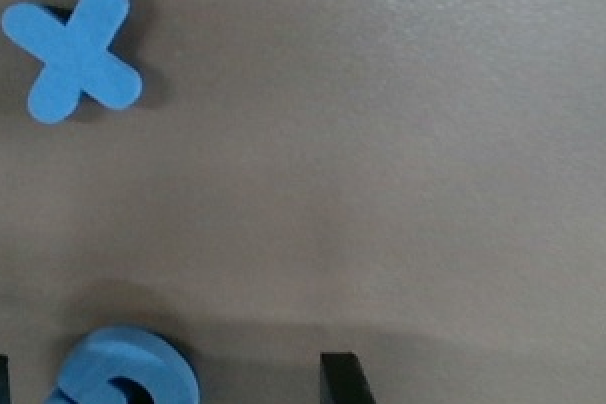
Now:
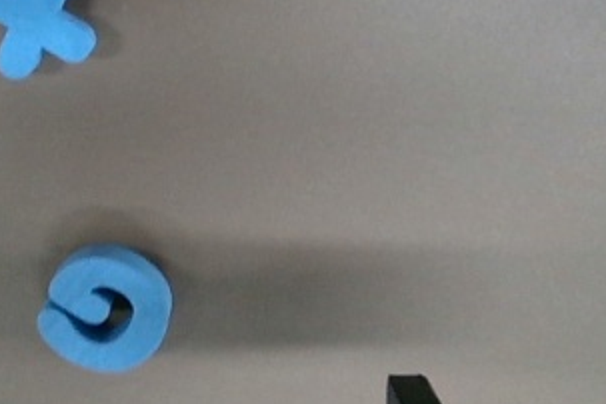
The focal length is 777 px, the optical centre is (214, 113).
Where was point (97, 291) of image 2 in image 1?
[114, 381]
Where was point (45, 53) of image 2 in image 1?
[83, 96]
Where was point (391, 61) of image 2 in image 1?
[473, 136]
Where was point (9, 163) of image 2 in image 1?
[27, 221]
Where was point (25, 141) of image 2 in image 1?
[48, 197]
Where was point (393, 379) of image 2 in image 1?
on the gripper
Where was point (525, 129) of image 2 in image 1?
out of view
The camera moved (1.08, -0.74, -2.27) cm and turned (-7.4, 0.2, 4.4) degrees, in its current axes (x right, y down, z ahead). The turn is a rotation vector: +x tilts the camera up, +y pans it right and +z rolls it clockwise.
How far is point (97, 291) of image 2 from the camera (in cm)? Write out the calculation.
Same point in image 1: (114, 381)
Lens distortion: small
Corrected for the turn = (114, 381) rotated by (7.4, -0.2, -4.4) degrees = (131, 280)
Shift in x = 131 - 97 = 34 px
Pixels from centre = 131 - 214 = -83 px
Depth = (focal length * move right - pixels from centre * move ahead) / shift = (777 * 1.08 - (-83) * (-2.27)) / 34 = (839.16 - 188.41) / 34 = 650.75 / 34 = 19.1 cm
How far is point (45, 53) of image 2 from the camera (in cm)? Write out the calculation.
Same point in image 1: (83, 96)
Lens distortion: small
Corrected for the turn = (83, 96) rotated by (7.4, -0.2, -4.4) degrees = (74, 5)
Shift in y = 5 - 53 = -48 px
Pixels from centre = 5 - 113 = -108 px
Depth = (focal length * move down - pixels from centre * move ahead) / shift = (777 * (-0.74) - (-108) * (-2.27)) / (-48) = (-574.98 - 245.16) / (-48) = -820.14 / (-48) = 17.1 cm
